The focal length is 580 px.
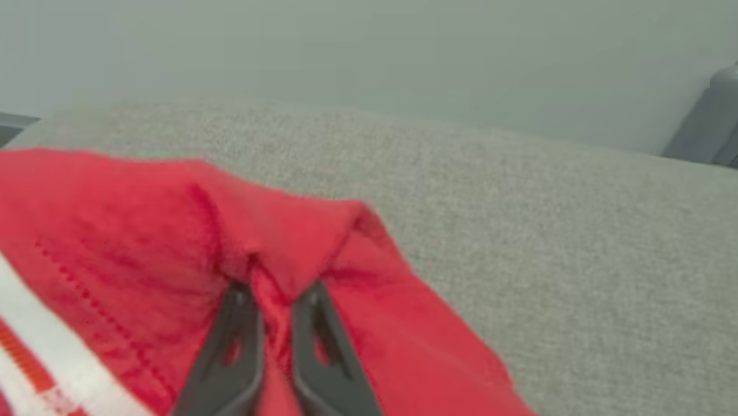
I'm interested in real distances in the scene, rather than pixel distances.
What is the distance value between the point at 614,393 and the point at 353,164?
0.127 meters

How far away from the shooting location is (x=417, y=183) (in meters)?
0.238

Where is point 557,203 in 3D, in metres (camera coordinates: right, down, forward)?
(0.071, -0.001, 0.236)

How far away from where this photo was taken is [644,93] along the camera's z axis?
55.5 centimetres

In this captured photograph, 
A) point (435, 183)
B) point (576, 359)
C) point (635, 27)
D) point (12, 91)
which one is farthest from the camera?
point (12, 91)

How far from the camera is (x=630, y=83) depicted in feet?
1.804

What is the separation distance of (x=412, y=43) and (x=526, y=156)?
31.4 cm

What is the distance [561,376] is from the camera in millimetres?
179

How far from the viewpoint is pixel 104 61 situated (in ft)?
1.967

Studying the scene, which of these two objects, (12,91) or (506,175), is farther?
(12,91)

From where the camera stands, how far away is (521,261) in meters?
0.211

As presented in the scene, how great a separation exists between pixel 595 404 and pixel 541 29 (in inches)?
16.21

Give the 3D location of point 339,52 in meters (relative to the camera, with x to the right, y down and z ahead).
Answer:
(-0.029, -0.147, 0.560)

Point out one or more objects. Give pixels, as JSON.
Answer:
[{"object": "garment", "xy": [2, 332]}]

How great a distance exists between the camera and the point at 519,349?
18.4cm

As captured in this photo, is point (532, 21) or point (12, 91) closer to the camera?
point (532, 21)

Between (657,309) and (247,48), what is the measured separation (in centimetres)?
46.3

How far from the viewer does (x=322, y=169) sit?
24.2cm
